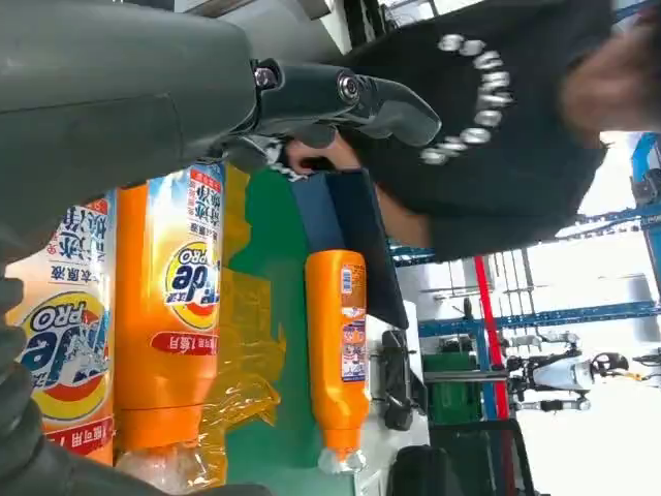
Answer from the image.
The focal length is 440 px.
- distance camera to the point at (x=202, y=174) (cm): 31
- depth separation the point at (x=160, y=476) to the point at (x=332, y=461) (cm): 27
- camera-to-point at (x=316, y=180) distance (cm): 63
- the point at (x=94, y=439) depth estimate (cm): 21
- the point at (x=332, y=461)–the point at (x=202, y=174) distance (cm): 40
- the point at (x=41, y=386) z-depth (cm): 19
